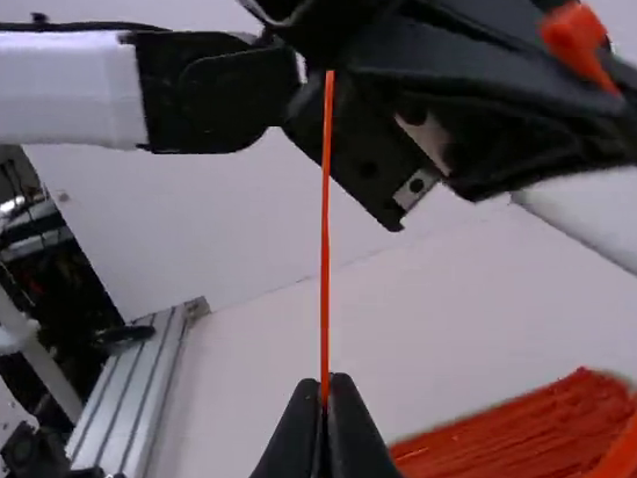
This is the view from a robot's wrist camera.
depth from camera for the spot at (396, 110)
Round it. 14 centimeters.
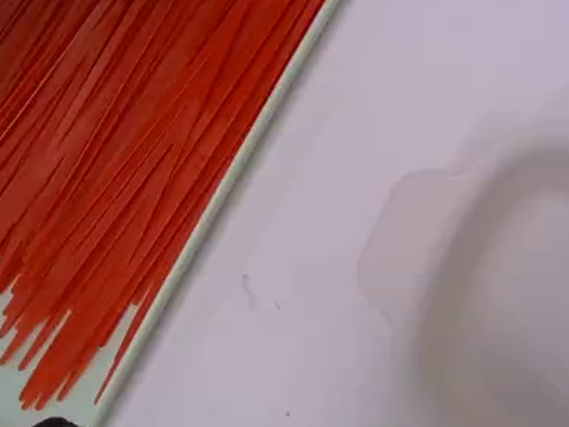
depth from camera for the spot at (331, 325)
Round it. 27 centimeters.
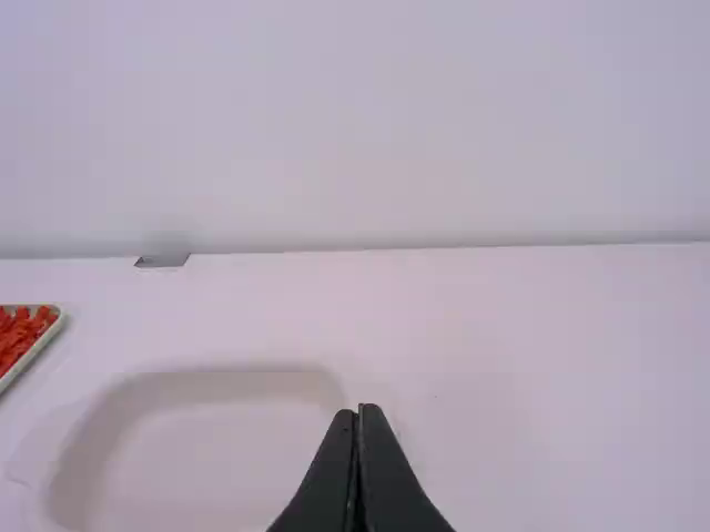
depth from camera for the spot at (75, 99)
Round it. 50 centimeters.
